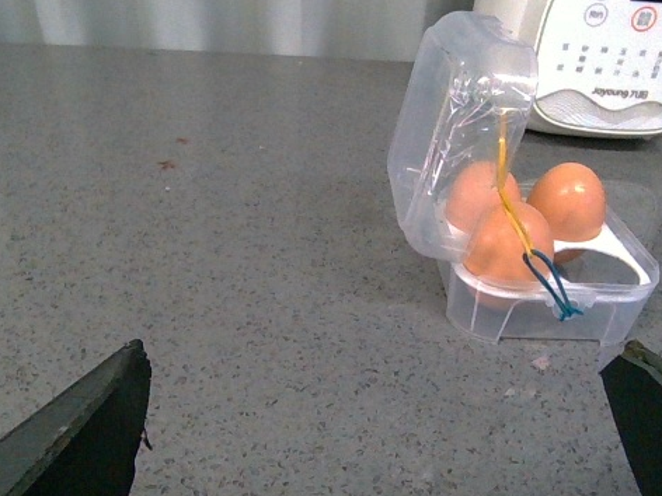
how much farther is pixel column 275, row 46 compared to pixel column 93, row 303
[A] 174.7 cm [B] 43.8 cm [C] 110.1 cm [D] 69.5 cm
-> [B]
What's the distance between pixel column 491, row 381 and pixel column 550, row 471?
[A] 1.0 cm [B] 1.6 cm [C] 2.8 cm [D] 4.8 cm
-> [D]
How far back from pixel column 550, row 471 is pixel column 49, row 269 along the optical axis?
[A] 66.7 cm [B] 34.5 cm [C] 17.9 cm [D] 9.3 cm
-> [D]
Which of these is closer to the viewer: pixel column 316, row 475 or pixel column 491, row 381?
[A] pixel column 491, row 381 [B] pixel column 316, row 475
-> [B]
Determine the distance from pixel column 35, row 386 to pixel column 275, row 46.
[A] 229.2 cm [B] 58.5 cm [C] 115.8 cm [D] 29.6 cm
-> [B]
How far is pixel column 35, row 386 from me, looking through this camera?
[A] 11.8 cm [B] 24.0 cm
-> [B]
